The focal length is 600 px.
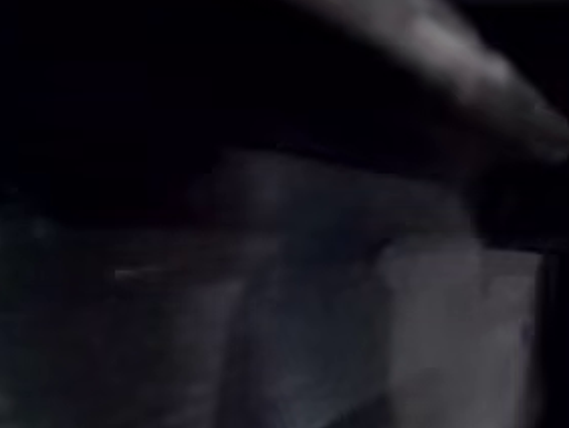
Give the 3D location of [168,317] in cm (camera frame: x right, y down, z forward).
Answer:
(-0.9, 0.8, 5.1)

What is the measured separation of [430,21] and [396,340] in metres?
0.03

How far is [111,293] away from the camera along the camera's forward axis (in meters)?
0.05

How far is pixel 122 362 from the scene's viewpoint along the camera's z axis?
0.157 ft

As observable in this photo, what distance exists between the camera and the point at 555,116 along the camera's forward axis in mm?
60

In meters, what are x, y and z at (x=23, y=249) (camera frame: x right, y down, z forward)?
(-0.017, 0.003, 0.046)

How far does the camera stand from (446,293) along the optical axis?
0.07m

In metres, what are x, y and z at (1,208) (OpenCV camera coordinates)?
(-0.023, 0.000, 0.060)

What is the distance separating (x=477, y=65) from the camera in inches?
2.05

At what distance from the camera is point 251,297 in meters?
0.06

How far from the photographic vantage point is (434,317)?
6.7cm

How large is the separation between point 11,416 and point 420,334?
1.56 inches

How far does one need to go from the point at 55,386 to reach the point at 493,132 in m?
0.04

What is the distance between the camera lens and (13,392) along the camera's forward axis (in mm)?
43

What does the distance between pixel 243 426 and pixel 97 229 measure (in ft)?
0.06

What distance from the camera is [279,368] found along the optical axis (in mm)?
55

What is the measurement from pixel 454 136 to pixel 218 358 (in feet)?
0.10
